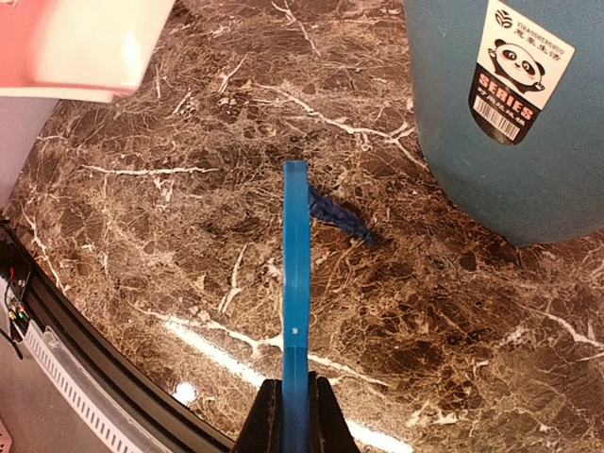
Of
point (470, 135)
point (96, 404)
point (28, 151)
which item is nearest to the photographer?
point (470, 135)

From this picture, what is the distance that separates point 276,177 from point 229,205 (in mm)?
56

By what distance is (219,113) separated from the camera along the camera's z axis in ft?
1.230

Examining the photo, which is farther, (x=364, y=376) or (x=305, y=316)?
(x=364, y=376)

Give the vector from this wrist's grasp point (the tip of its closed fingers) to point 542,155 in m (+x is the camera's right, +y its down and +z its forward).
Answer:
(0.103, -0.082, 0.011)

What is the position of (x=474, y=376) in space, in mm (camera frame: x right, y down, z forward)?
(149, 123, 219)

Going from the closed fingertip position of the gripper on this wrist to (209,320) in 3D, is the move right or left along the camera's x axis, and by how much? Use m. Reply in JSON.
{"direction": "left", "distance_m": 0.083}

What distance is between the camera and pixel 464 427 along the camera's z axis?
20.7 centimetres

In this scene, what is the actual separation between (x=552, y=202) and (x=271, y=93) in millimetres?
316

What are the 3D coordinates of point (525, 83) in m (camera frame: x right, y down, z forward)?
(0.078, -0.048, 0.082)

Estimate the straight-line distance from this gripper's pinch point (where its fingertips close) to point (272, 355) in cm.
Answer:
19.2

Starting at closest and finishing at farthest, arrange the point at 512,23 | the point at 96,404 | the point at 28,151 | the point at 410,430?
the point at 512,23, the point at 410,430, the point at 96,404, the point at 28,151

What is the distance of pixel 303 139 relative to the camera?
329 millimetres

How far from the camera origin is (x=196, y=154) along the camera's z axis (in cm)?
36.6

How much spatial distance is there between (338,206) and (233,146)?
142 mm

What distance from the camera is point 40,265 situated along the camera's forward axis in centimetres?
41.3

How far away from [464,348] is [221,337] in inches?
8.66

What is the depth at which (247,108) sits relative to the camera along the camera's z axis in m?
0.364

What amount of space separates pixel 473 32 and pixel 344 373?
0.253m

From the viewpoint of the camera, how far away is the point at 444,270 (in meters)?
0.253

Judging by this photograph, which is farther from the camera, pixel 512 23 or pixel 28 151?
pixel 28 151

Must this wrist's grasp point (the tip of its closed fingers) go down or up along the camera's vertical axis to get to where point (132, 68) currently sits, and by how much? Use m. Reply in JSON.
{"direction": "up", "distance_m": 0.107}

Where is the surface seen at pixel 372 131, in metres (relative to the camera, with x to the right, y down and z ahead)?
(0.079, -0.096, 0.308)

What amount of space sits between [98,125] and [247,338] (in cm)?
43.1

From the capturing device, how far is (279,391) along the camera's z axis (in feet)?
0.274

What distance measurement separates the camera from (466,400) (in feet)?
0.705
